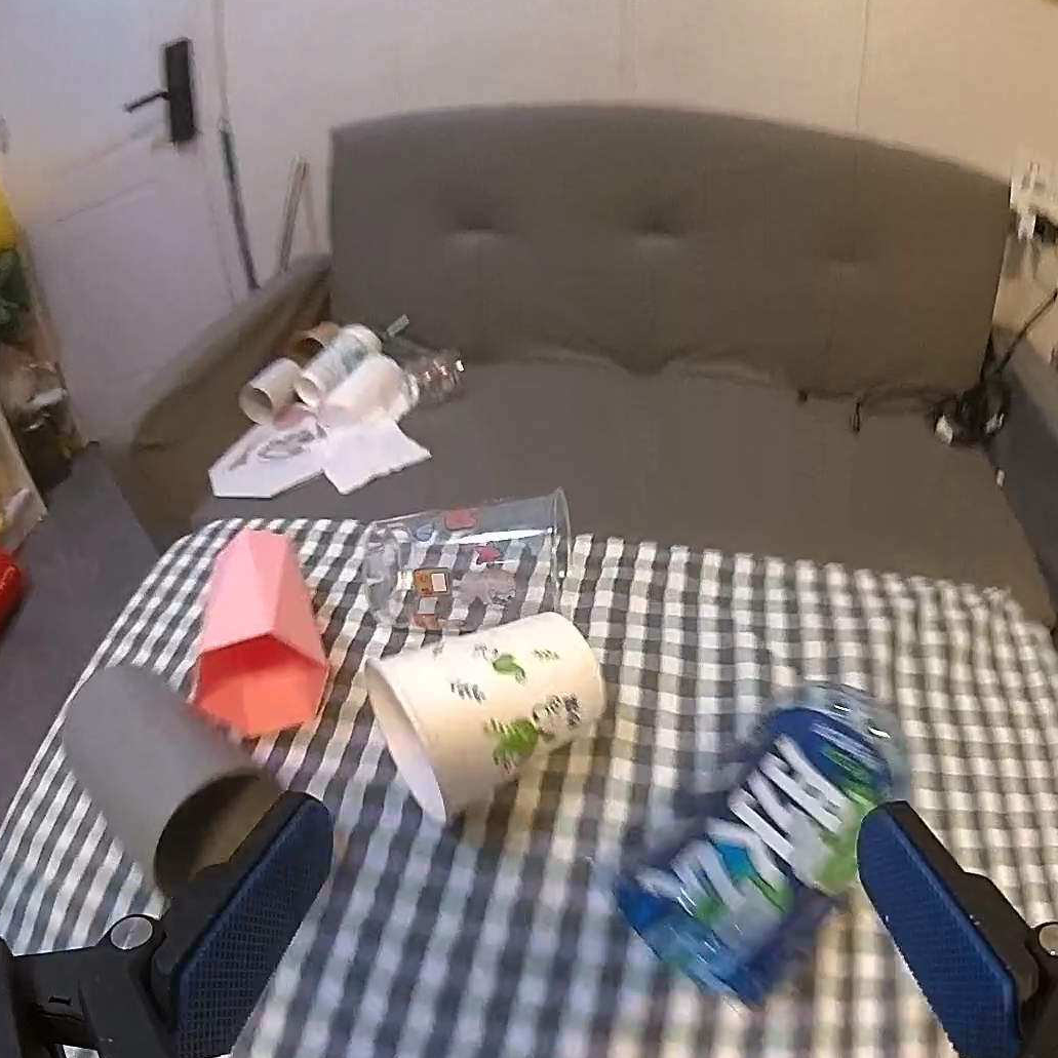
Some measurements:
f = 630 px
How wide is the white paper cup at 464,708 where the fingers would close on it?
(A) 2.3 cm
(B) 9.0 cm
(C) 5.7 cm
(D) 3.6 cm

C

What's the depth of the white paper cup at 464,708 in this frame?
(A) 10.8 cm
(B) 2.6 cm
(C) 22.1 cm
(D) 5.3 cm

C

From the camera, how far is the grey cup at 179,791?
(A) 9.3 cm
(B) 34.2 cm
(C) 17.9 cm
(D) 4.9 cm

C

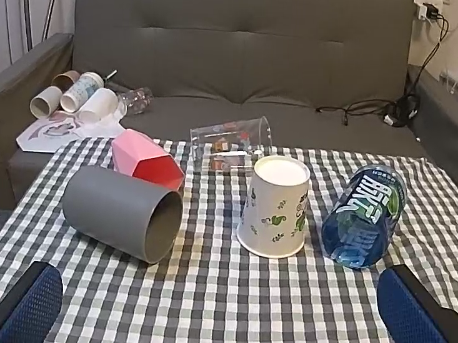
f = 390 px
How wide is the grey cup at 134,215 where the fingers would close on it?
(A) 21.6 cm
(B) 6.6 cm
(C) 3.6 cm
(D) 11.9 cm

B

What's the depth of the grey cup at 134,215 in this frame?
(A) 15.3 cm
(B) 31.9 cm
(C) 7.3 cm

B

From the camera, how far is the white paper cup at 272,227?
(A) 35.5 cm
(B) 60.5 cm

A

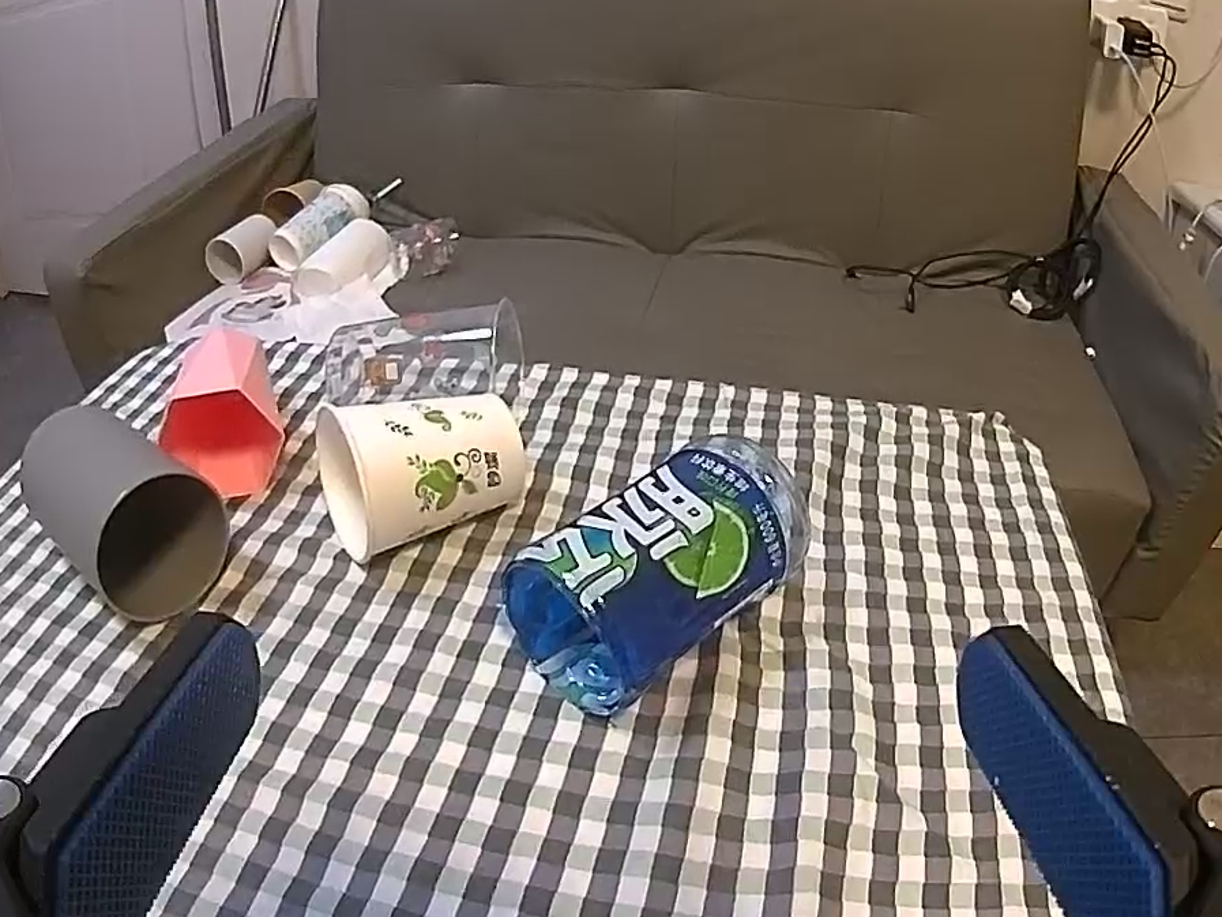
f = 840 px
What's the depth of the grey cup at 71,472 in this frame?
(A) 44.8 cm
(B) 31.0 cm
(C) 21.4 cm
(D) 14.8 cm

B

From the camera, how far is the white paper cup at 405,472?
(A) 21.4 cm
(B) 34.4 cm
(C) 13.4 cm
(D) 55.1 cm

B

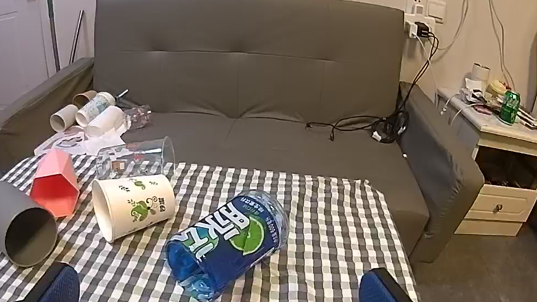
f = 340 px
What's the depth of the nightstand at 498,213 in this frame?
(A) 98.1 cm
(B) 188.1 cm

A

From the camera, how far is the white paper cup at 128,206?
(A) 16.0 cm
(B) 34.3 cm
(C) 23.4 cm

B

